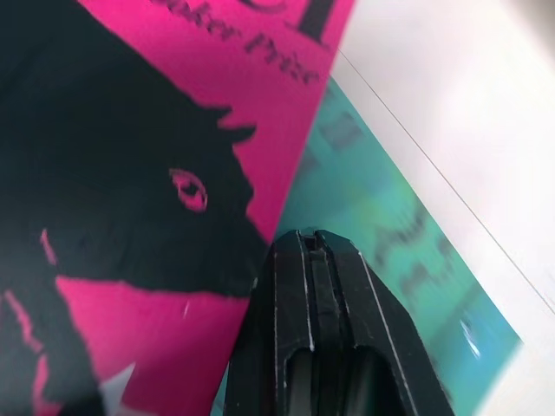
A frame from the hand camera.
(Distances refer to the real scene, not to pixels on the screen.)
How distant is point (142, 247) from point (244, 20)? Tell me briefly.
Straight-line distance, point (244, 20) to point (142, 247): 55 millimetres.

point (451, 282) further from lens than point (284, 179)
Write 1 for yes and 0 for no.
1

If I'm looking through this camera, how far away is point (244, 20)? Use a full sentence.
Point (244, 20) has a depth from the camera of 78 millimetres.

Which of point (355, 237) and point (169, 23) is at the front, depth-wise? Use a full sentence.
Of point (355, 237) and point (169, 23), the camera is closer to point (169, 23).

